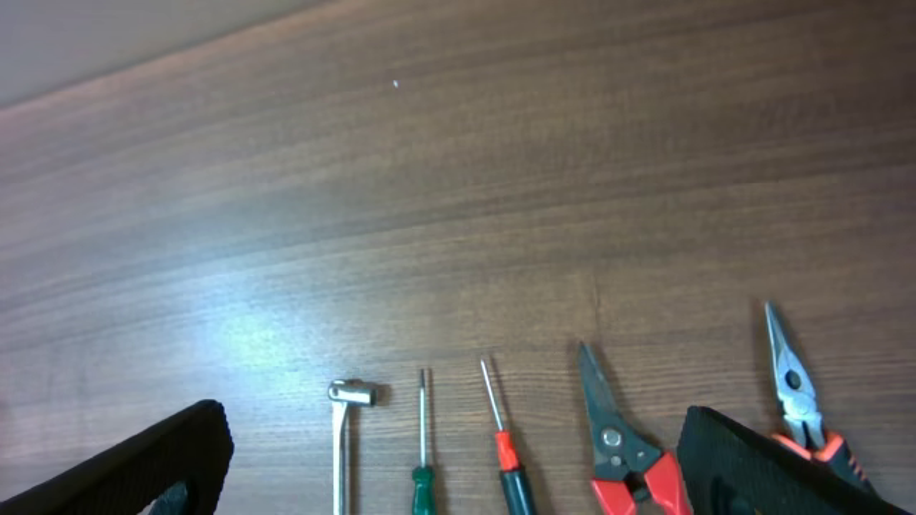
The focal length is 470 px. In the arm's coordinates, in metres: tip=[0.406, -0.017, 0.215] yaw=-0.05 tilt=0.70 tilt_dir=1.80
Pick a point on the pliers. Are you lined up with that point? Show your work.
Pliers: pixel (637, 471)
Spot straight below the gripper: (531, 388)
Offset right in the picture ≈ 0.062 m
Offset up in the picture ≈ -0.047 m
Picture right, in the arm's axes = (cos(yaw), sin(yaw)) = (cos(-0.05), sin(-0.05)) = (0.999, -0.050)
Picture up, in the arm's axes = (-sin(yaw), cos(yaw)) = (0.050, 0.999)
Move = offset right · picture right + offset up · picture up = 0.062 · (0.999, -0.050) + (-0.047) · (0.050, 0.999) = (0.060, -0.050) m
Goal = tip + move = (0.406, -0.017) + (0.060, -0.050) = (0.466, -0.067) m
Distance to move = √(0.060² + (-0.050)²) = 0.078 m
Lined up (within 0.02 m)? 0.078 ≥ 0.02, so no
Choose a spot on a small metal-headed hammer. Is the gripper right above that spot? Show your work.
Small metal-headed hammer: pixel (351, 392)
Spot straight below the gripper: (531, 388)
Offset right in the picture ≈ -0.124 m
Offset up in the picture ≈ -0.005 m
Picture right, in the arm's axes = (cos(yaw), sin(yaw)) = (cos(-0.05), sin(-0.05)) = (0.999, -0.050)
Picture up, in the arm's axes = (-sin(yaw), cos(yaw)) = (0.050, 0.999)
Move = offset right · picture right + offset up · picture up = -0.124 · (0.999, -0.050) + (-0.005) · (0.050, 0.999) = (-0.124, 0.001) m
Goal = tip + move = (0.406, -0.017) + (-0.124, 0.001) = (0.282, -0.016) m
Distance to move = √((-0.124)² + 0.001²) = 0.124 m
Lined up (within 0.02 m)? 0.124 ≥ 0.02, so no
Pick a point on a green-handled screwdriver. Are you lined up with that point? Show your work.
Green-handled screwdriver: pixel (427, 472)
Spot straight below the gripper: (531, 388)
Offset right in the picture ≈ -0.067 m
Offset up in the picture ≈ -0.055 m
Picture right, in the arm's axes = (cos(yaw), sin(yaw)) = (cos(-0.05), sin(-0.05)) = (0.999, -0.050)
Picture up, in the arm's axes = (-sin(yaw), cos(yaw)) = (0.050, 0.999)
Move = offset right · picture right + offset up · picture up = -0.067 · (0.999, -0.050) + (-0.055) · (0.050, 0.999) = (-0.070, -0.052) m
Goal = tip + move = (0.406, -0.017) + (-0.070, -0.052) = (0.336, -0.069) m
Distance to move = √((-0.070)² + (-0.052)²) = 0.087 m
Lined up (within 0.02 m)? 0.087 ≥ 0.02, so no
